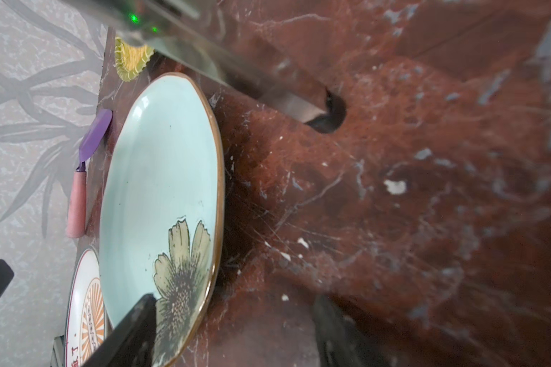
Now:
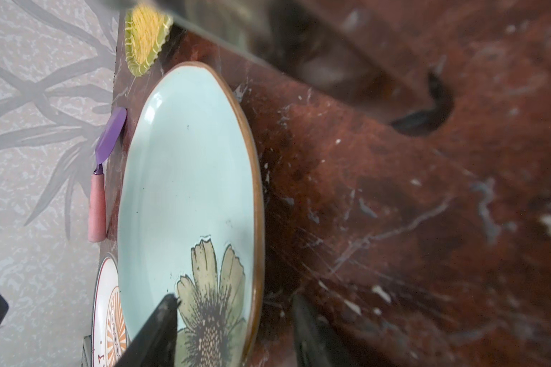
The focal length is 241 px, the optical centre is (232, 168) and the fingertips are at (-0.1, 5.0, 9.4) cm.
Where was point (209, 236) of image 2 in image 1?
[184, 217]
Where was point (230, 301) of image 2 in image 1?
[198, 265]
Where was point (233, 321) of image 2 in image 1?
[200, 278]
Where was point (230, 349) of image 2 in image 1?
[196, 300]
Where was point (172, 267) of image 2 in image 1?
[150, 248]
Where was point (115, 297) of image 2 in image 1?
[93, 289]
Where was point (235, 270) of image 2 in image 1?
[204, 239]
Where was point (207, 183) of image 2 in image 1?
[185, 173]
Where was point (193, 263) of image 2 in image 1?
[170, 242]
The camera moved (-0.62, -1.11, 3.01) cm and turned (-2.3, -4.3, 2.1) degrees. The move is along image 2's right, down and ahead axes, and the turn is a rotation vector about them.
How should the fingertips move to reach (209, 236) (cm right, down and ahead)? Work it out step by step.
Same point in image 1: (184, 217)
Lens distortion: small
Without the rotation = (184, 217) rotated by (2.3, 4.3, -2.1) degrees = (204, 208)
Shift in y = 208 − 236 = -28 px
Pixels from centre = 208 − 168 = 40 px
Depth = (focal length × move down − pixels from centre × move ahead) ÷ shift = (241 × (-1.11) − 40 × 3.01) ÷ (-28) = (-267.51 − 120.4) ÷ (-28) = -387.91 ÷ (-28) = 13.9 cm
Right of the camera ≈ -1.3 cm
Down from the camera ≈ 3.7 cm
Offset = (right, down, depth) − fingertips = (-1.3, 3.7, 13.9) − (-0.1, 5.0, 9.4) = (-1.2, -1.3, 4.5) cm
Is that point where the fingertips would close? no
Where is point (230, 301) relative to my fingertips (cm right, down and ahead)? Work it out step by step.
Same point in image 1: (198, 265)
Lens distortion: small
Without the rotation = (198, 265) rotated by (2.3, 4.3, -2.1) degrees = (220, 254)
Shift in y = 254 − 301 = -47 px
Pixels from centre = 254 − 168 = 86 px
Depth = (focal length × move down − pixels from centre × move ahead) ÷ shift = (241 × (-1.11) − 86 × 3.01) ÷ (-47) = (-267.51 − 258.86) ÷ (-47) = -526.37 ÷ (-47) = 11.2 cm
Right of the camera ≈ -0.1 cm
Down from the camera ≈ 5.8 cm
Offset = (right, down, depth) − fingertips = (-0.1, 5.8, 11.2) − (-0.1, 5.0, 9.4) = (0.0, 0.8, 1.8) cm
Is that point where the fingertips would close? maybe
